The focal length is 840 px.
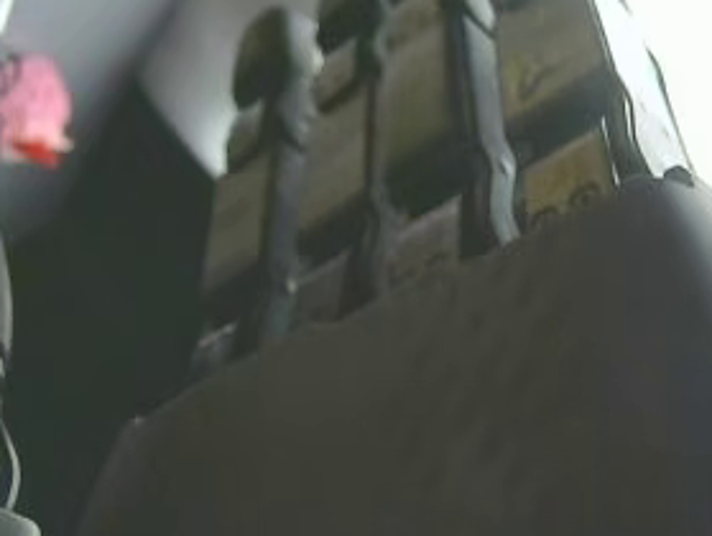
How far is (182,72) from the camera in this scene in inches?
25.25

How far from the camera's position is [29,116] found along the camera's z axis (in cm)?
51.0

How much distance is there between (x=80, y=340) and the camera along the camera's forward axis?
2.879 ft

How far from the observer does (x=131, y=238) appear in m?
0.880

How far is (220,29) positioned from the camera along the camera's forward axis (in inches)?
23.15

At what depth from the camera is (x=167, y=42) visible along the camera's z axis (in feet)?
2.079

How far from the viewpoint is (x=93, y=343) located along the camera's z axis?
0.875 meters

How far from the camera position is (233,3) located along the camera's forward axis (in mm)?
568

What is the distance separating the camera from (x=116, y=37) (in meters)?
0.582
